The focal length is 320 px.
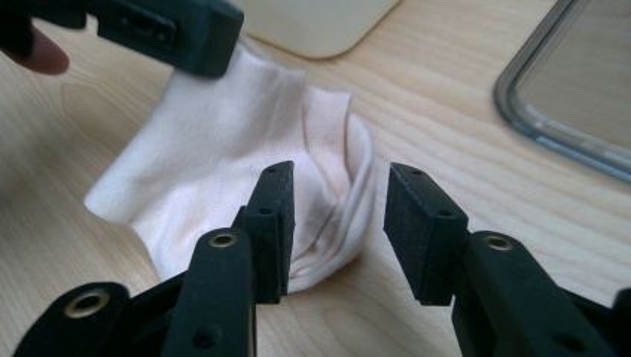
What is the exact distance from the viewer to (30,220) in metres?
0.16

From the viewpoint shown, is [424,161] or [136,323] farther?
[424,161]

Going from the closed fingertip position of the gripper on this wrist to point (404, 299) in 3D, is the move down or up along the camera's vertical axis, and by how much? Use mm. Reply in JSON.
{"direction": "down", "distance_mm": 35}

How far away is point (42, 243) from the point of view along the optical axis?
151 millimetres

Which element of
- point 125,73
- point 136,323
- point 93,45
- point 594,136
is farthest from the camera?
point 93,45

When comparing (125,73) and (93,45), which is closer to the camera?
(125,73)

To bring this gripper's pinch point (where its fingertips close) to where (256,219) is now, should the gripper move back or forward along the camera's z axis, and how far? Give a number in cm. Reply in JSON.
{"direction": "back", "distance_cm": 4.0}

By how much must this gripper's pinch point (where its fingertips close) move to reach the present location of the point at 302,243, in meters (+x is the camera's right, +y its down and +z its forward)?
(-0.013, 0.015, 0.003)

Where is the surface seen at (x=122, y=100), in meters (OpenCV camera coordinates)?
(-0.117, -0.048, 0.196)

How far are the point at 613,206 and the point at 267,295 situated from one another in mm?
134

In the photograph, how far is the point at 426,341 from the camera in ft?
0.35

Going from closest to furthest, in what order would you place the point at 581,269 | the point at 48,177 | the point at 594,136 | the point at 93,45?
the point at 581,269 < the point at 594,136 < the point at 48,177 < the point at 93,45

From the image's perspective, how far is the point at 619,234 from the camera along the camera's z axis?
0.12 m

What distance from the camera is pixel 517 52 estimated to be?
0.17 m

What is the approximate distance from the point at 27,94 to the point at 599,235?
0.32 metres

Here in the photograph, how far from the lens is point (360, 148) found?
5.46 inches

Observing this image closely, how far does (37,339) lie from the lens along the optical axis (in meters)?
0.05

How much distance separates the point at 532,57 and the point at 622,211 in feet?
0.28

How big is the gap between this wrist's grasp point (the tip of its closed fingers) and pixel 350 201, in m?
0.009

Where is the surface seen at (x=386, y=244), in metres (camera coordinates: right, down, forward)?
(0.028, 0.026, 0.127)

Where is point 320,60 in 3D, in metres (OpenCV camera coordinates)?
(0.004, -0.069, 0.188)

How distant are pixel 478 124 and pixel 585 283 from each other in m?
0.07

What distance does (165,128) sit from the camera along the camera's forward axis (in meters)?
0.12

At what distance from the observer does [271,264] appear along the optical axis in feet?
0.25

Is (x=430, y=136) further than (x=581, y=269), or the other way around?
(x=430, y=136)

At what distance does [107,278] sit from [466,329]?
5.45 inches
